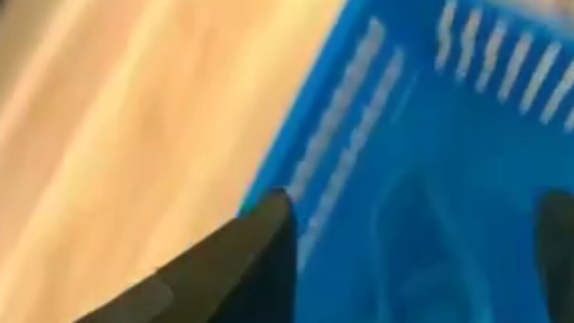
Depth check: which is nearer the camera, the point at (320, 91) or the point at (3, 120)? point at (320, 91)
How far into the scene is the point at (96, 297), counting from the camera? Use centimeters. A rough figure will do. 23
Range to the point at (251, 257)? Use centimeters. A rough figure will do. 8
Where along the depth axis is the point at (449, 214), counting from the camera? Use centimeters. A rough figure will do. 20
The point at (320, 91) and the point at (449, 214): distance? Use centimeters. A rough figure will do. 7
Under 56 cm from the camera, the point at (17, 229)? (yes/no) yes
